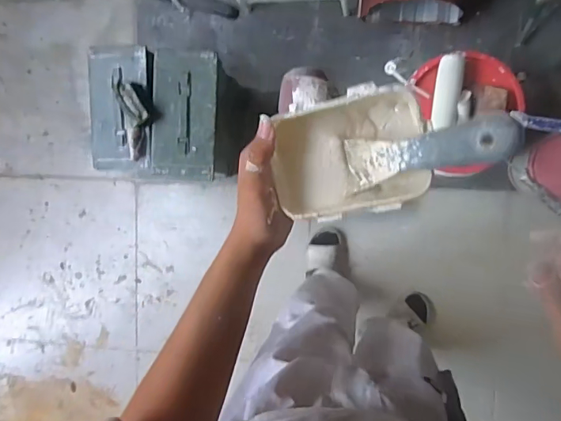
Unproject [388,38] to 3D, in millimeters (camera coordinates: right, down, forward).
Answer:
(318, -508, 1332)

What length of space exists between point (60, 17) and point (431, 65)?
4.150 feet

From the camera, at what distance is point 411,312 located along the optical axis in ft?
4.453

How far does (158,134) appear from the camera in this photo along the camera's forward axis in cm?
112.6

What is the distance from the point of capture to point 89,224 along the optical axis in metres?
1.598

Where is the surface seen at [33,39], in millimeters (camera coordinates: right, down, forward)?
(-858, -597, 1643)

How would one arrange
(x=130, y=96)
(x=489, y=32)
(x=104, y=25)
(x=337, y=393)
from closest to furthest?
(x=337, y=393), (x=130, y=96), (x=489, y=32), (x=104, y=25)

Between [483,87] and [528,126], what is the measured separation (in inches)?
5.38

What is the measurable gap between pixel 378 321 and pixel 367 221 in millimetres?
313

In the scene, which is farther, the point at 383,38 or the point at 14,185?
the point at 14,185

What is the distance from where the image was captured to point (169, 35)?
1493mm

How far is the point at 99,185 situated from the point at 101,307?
0.420 metres

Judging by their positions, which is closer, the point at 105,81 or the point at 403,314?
the point at 105,81

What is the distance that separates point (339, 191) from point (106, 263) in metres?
1.359

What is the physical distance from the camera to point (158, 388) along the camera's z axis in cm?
41.6

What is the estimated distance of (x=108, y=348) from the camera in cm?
161.5

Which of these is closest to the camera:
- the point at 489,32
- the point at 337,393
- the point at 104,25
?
the point at 337,393

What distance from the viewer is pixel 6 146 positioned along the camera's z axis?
161.8 centimetres

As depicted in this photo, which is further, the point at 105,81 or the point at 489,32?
the point at 489,32

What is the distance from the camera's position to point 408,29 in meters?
1.358

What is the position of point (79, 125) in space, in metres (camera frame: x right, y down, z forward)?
(-0.716, -0.304, 1.676)

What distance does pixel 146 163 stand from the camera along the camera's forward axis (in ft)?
3.760

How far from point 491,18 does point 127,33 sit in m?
1.140
